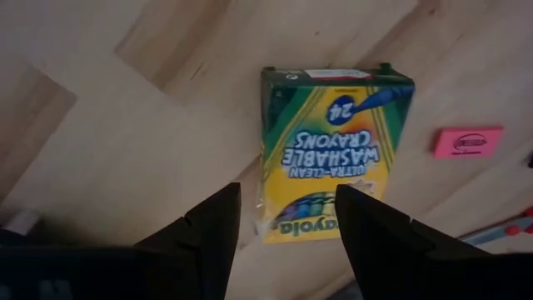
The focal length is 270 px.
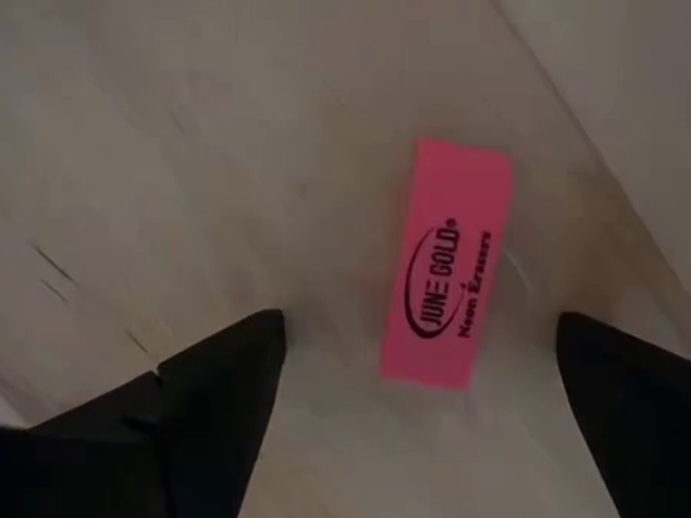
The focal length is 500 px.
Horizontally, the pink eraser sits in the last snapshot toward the right.
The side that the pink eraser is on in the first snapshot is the right.
